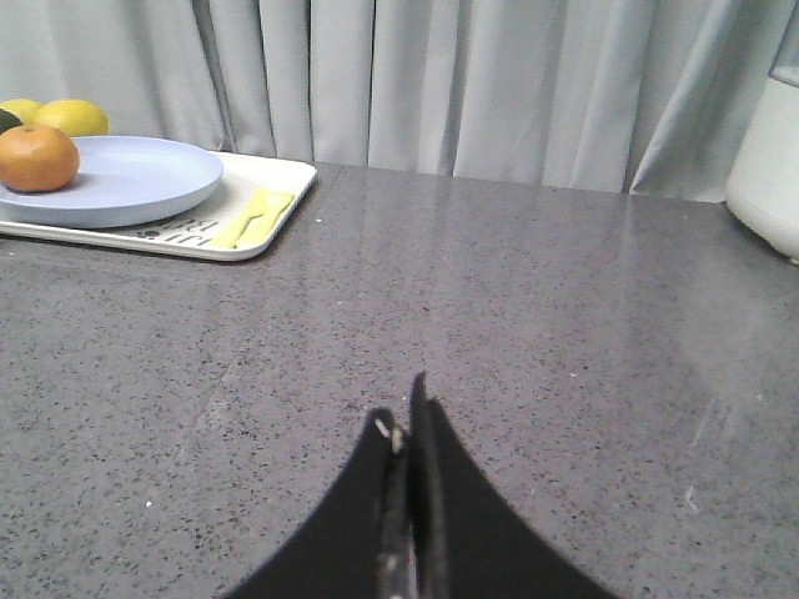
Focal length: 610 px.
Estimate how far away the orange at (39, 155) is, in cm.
57.2
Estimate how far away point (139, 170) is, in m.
0.690
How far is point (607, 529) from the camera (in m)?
0.302
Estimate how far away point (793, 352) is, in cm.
47.0
